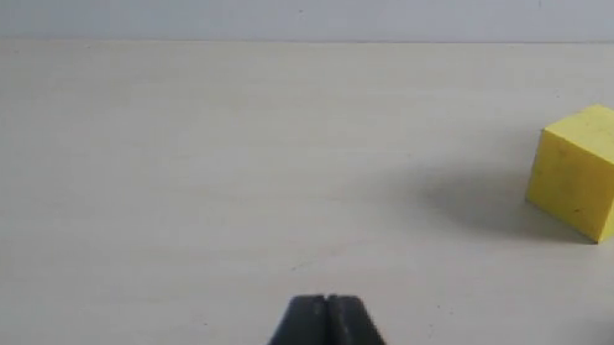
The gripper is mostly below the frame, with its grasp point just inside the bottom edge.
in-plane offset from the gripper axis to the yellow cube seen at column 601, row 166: Right 0.167 m, then down 0.053 m.
